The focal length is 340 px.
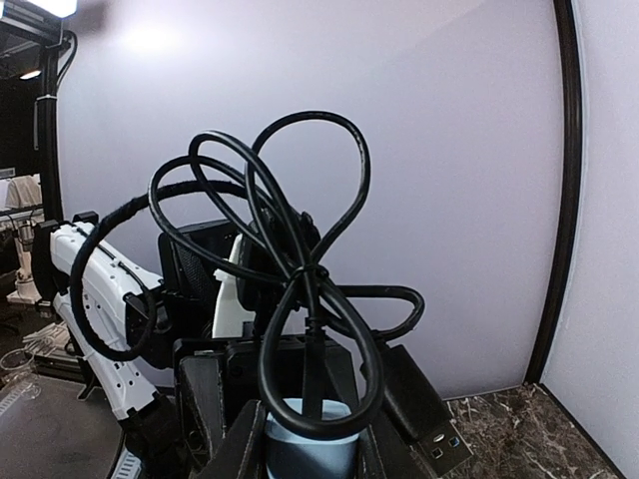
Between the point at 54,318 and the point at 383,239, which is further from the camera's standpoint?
the point at 54,318

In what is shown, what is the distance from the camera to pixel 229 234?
9.54 inches

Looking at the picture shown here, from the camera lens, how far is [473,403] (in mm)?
580

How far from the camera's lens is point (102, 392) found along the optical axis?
0.60m

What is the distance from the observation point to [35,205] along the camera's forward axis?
63.0 centimetres

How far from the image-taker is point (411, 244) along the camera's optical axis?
1.898 ft

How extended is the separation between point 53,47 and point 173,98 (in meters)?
0.30

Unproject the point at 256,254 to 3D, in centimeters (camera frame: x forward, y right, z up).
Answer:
(16.2, -2.6, -0.7)

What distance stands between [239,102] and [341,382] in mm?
477

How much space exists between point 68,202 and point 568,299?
102.7cm

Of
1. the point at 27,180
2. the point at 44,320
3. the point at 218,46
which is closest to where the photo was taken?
the point at 218,46

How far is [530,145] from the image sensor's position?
54.1 centimetres

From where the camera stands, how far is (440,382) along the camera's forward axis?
65.1 cm

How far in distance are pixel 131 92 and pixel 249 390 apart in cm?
55.0

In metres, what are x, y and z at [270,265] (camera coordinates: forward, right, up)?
(0.165, -0.019, -0.012)

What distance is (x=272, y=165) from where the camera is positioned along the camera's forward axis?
54.1 cm

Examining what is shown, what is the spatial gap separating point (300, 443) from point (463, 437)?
1.910ft

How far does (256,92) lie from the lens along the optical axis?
511 mm

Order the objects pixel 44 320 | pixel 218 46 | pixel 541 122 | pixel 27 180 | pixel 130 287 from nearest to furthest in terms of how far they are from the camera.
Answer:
1. pixel 130 287
2. pixel 218 46
3. pixel 541 122
4. pixel 27 180
5. pixel 44 320

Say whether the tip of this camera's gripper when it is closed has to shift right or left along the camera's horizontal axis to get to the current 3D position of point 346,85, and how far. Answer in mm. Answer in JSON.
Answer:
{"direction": "right", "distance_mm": 59}

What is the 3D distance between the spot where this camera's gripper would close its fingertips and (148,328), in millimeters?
215

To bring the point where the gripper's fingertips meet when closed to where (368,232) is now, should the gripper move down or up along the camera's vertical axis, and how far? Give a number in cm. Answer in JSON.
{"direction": "up", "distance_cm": 6.6}

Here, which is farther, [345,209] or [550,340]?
[550,340]

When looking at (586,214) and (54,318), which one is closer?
(586,214)

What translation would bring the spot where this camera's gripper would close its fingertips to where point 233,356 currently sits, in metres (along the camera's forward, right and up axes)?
(0.073, -0.040, -0.008)

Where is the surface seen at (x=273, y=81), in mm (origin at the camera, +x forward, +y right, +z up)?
(508, -59, 255)

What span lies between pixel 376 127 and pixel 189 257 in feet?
1.32
